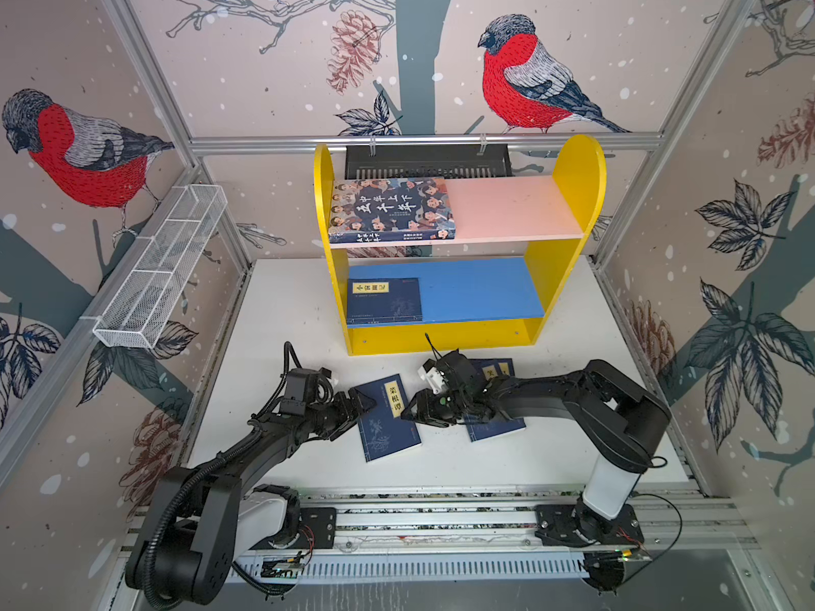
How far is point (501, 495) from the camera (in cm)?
80.8
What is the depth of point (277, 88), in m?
0.868
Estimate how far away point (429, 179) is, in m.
0.781
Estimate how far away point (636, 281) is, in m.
1.099
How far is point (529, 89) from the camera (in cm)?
87.8
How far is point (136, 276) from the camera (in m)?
0.725
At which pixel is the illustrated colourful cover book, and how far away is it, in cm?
(364, 210), 71.6 cm
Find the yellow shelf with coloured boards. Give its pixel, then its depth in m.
(490, 290), 0.964 m
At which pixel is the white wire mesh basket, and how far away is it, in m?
(160, 261), 0.803 m
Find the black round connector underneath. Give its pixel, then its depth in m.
(610, 572), 0.714 m
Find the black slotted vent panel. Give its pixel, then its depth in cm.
(362, 162), 93.1 cm
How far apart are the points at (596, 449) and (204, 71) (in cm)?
103.1
